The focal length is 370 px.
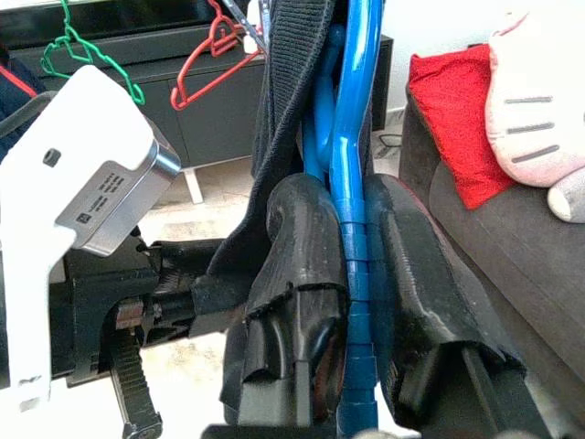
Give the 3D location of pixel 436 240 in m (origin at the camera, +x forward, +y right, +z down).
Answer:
(0.066, 0.026, 0.005)

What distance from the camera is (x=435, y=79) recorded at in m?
0.754

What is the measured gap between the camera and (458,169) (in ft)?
2.397

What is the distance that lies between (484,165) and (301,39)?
2.360 feet

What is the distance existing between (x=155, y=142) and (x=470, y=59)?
0.797 m

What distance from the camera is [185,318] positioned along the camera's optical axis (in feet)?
0.468

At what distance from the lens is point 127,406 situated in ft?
0.395

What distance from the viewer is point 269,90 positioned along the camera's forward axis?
0.351 feet

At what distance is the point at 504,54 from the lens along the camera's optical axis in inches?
24.63

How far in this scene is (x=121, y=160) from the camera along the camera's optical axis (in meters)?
0.091

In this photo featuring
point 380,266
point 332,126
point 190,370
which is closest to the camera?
point 380,266

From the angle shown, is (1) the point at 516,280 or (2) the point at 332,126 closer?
(2) the point at 332,126

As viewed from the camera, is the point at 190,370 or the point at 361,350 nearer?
the point at 361,350

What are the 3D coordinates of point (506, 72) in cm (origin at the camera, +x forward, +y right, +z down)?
(62.1, 36.3, -23.9)

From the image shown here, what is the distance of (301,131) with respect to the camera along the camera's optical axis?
10.2 centimetres

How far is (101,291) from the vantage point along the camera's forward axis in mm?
119

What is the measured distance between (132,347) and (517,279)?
701 mm

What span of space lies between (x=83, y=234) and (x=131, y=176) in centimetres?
2.0

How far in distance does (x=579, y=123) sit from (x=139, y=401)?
720 mm

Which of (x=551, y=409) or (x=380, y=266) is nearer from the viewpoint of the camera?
(x=380, y=266)

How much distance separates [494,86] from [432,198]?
11.18 inches

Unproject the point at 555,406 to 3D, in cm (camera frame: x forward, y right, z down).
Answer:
(74.1, 53.1, 39.1)

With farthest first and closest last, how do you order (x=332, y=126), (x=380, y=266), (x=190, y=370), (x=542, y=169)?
(x=190, y=370)
(x=542, y=169)
(x=332, y=126)
(x=380, y=266)
